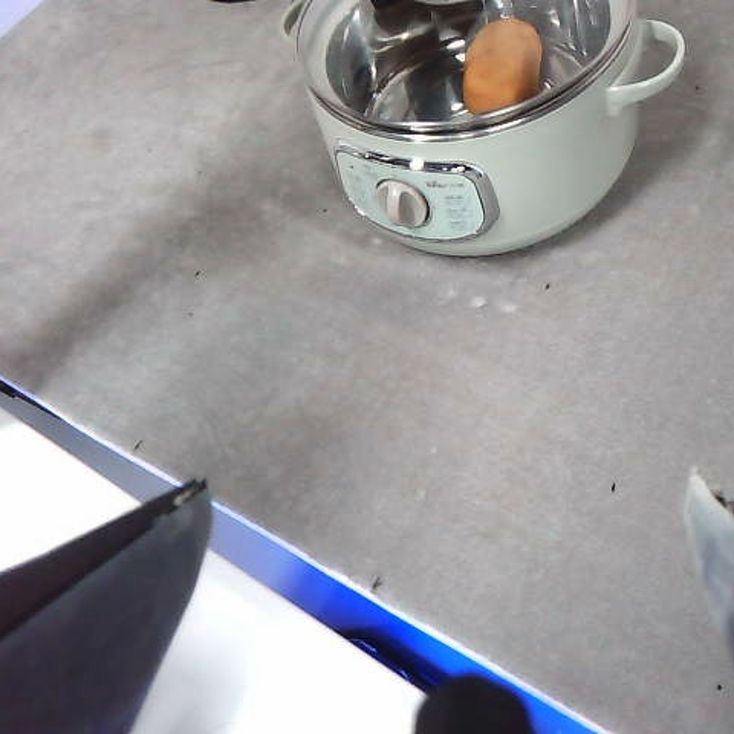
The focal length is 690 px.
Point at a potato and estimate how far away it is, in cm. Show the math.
Location: (503, 64)
Opposite edges: (464, 65), (540, 65)
Apparent span = 540 - 464 = 76 px
Physical span: about 5.8 cm
Depth = focal length * physical span / apparent span = 690 * 5.8 / 76 = 52.7 cm
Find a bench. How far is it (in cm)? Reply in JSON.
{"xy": [574, 430], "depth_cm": 46.3}
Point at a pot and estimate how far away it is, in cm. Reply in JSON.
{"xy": [482, 168], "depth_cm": 44.5}
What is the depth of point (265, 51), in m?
0.72
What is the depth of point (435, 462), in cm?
46.8
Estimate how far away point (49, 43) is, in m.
0.80
